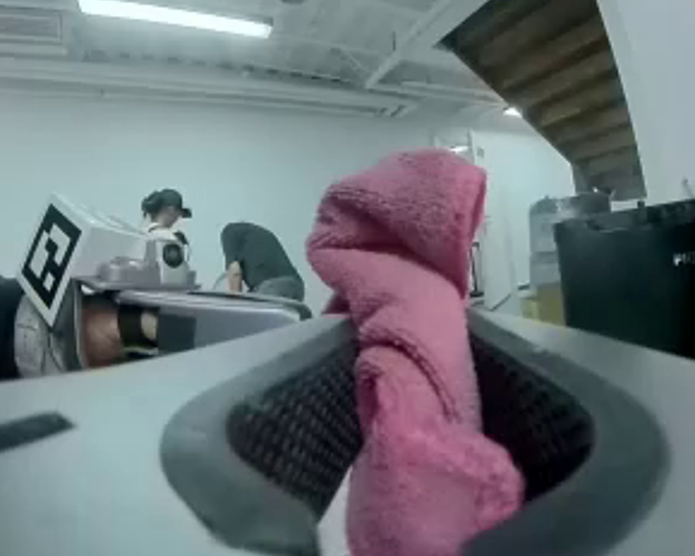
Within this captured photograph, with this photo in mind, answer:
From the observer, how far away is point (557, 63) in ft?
6.89

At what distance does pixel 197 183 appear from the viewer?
3011 mm

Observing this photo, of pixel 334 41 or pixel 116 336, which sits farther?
pixel 334 41

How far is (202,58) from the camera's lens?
9.126 ft

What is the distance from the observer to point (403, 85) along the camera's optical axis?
296.2 cm

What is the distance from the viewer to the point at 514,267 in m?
4.15

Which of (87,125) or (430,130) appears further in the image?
(430,130)

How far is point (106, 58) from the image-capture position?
2605 millimetres

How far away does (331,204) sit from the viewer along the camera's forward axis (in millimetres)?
110

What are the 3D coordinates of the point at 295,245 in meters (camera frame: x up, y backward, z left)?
(0.280, -3.370, 0.468)

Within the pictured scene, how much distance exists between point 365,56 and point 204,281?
2.38 m

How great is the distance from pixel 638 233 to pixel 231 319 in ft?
1.55

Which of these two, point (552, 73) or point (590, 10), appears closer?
point (590, 10)

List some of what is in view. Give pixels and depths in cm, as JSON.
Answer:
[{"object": "pink cloth", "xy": [401, 348], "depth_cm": 9.2}]

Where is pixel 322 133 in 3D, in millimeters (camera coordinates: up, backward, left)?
(1386, -3378, 279)

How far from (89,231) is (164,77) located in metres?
3.05

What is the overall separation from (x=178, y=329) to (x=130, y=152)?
10.678ft

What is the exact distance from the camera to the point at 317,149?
336.9 centimetres
